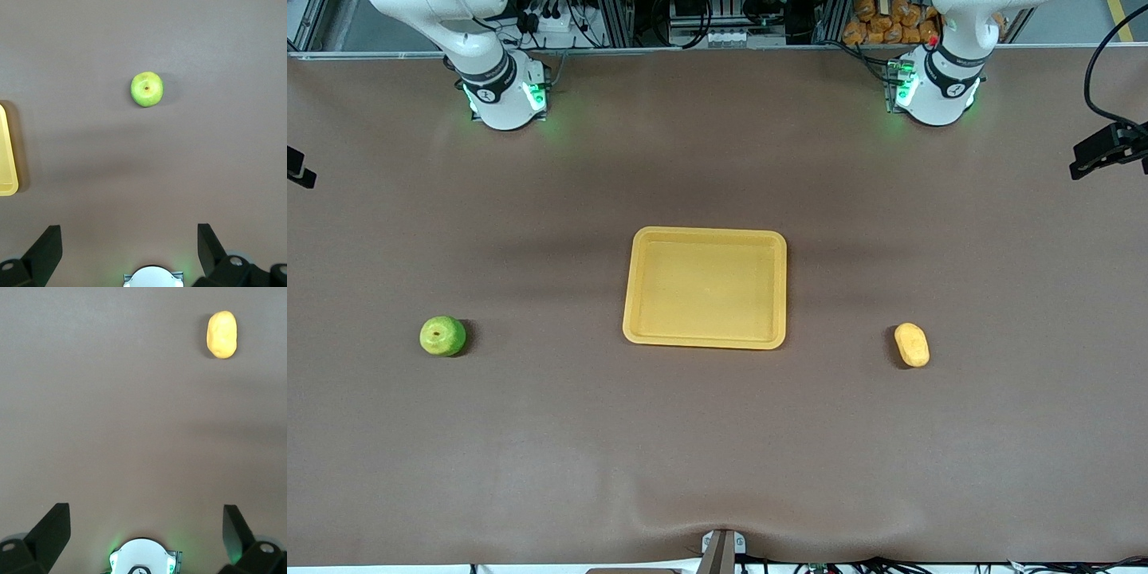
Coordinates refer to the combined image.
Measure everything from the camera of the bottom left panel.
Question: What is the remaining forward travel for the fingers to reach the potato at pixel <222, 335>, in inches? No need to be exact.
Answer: About 15 inches

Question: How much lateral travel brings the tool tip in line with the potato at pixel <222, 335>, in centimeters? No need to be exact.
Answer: Right: 13 centimeters

